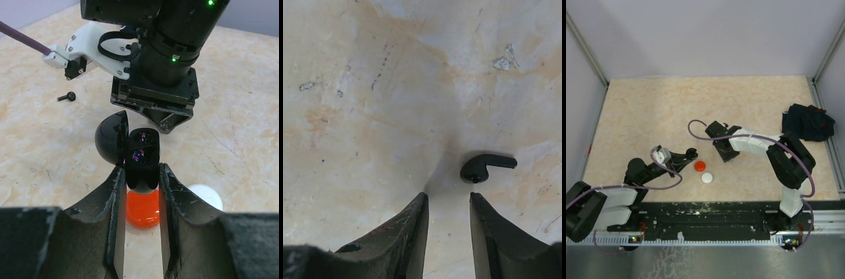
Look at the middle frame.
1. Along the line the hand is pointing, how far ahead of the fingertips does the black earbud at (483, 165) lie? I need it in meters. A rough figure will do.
0.01
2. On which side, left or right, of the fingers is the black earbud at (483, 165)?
right
